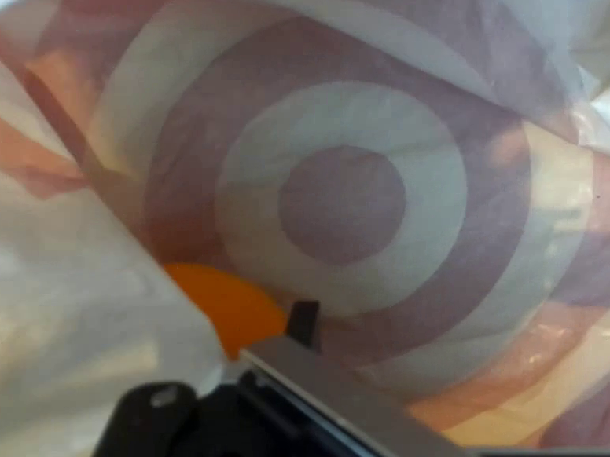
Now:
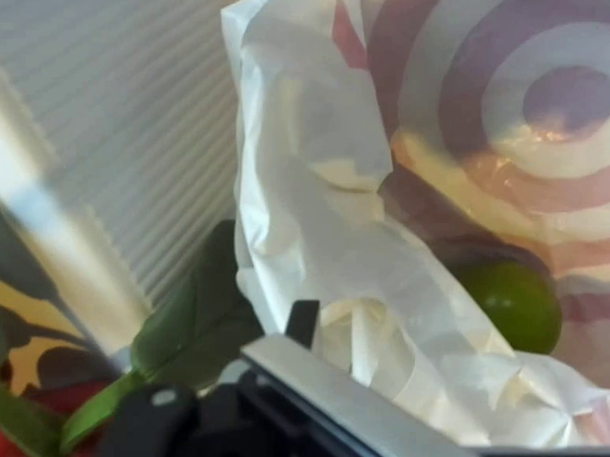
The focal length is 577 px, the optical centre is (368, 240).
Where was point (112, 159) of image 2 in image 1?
out of view
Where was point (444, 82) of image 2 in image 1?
[152, 203]
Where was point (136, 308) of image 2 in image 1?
out of view
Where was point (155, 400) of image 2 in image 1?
on the gripper
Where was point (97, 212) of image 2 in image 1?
out of view
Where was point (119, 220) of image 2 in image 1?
out of view
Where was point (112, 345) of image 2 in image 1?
out of view
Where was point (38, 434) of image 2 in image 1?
out of view
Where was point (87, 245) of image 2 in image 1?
out of view
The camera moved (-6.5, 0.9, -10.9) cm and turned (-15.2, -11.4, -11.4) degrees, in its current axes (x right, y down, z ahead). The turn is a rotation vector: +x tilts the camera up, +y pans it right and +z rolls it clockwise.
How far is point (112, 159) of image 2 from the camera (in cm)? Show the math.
Match in image 1: out of view, so can't triangulate
Depth ≈ 21.0 cm
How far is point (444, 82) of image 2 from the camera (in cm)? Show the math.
Match in image 1: (152, 203)
Lens distortion: small
With the camera's turn undone = (152, 203) rotated by (15.2, 11.4, 11.4) degrees = (293, 17)
Parallax in x = 293 - 444 = -151 px
Pixels from centre = 293 - 368 = -75 px
Depth = (focal length × move right - pixels from centre × move ahead) / parallax = (577 × (-6.5) - (-75) × (-10.9)) / (-151) = (-3750.5 - 817.5) / (-151) = -4568 / (-151) = 30.3 cm
